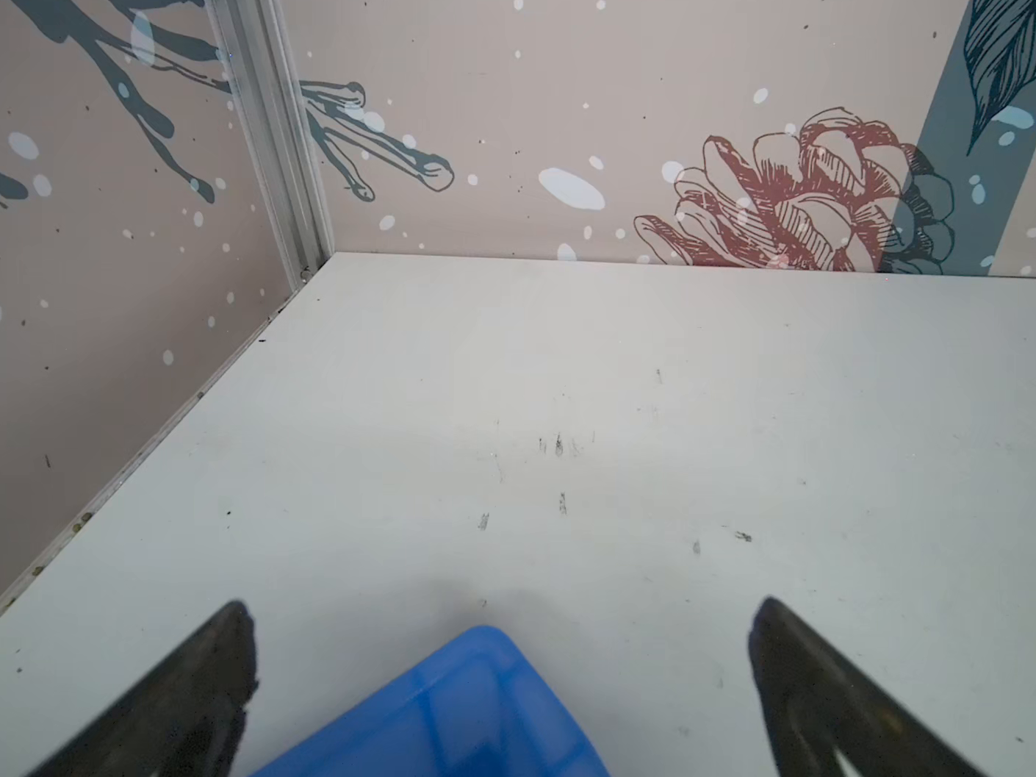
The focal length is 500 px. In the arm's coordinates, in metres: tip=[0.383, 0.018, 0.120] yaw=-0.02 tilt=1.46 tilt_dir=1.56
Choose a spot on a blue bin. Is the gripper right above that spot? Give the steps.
Blue bin: at (468, 723)
Where the gripper would land: (502, 765)
Error right in the picture ≈ -0.010 m
Error up in the picture ≈ 0.012 m
Picture right, in the arm's axes = (cos(yaw), sin(yaw)) = (cos(-0.02), sin(-0.02)) = (1.000, -0.020)
Picture up, in the arm's axes = (-sin(yaw), cos(yaw)) = (0.020, 1.000)
Move = error right · picture right + error up · picture up = -0.010 · (1.000, -0.020) + 0.012 · (0.020, 1.000) = (-0.010, 0.012) m
New position = tip + move = (0.383, 0.018) + (-0.010, 0.012) = (0.373, 0.030) m
Length of the move = √((-0.010)² + 0.012²) = 0.016 m
Lined up (within 0.02 m)? 0.016 < 0.02, so yes
